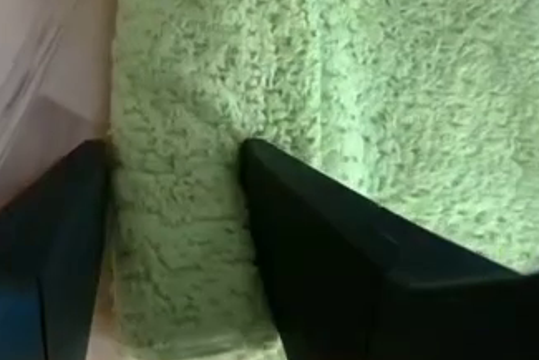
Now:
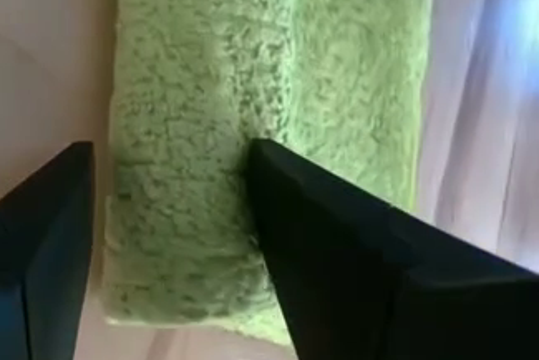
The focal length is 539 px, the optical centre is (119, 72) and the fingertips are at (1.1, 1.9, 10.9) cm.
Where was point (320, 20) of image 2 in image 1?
[443, 44]
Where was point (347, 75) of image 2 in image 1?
[479, 98]
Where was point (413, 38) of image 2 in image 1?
out of view
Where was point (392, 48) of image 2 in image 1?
[524, 66]
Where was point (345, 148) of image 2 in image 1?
[490, 175]
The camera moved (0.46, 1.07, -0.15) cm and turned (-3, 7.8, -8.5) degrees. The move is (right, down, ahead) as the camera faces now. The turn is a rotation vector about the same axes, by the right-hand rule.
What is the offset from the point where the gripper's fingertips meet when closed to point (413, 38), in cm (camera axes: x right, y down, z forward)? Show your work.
Match in image 1: out of view, so can't triangulate
Depth by eye ≈ 15.2 cm
Right of the camera = (x − centre x) × depth / focal length = (413 − 119) × 15.2 / 539 = 8.3 cm
Down from the camera = (y − centre y) × depth / focal length = (38 − 72) × 15.2 / 539 = -1.0 cm
From the fingertips = (right, down, depth) − fingertips = (8.3, -1.0, 15.2) − (1.1, 1.9, 10.9) = (7.2, -2.9, 4.3) cm
If I closed now, would that point be between the fingertips? no
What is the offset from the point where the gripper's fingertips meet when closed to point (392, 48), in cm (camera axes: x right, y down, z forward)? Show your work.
Match in image 1: (524, 66)
Lens distortion: small
Without the rotation = (524, 66) rotated by (3, -7.8, 8.5) degrees = (418, 89)
Shift in y = 89 − 48 = 41 px
Pixels from centre = 89 − 72 = 17 px
Depth = (focal length × move down − pixels from centre × move ahead) / shift = (539 × 1.07 − 17 × (-0.15)) / 41 = (576.73 − (-2.55)) / 41 = 579.28 / 41 = 14.1 cm
Right of the camera = (x − centre x) × depth / focal length = (392 − 119) × 14.1 / 539 = 7.1 cm
Down from the camera = (y − centre y) × depth / focal length = (48 − 72) × 14.1 / 539 = -0.6 cm
From the fingertips = (right, down, depth) − fingertips = (7.1, -0.6, 14.1) − (1.1, 1.9, 10.9) = (6.0, -2.5, 3.2) cm
If I closed now, would that point be between the fingertips? no
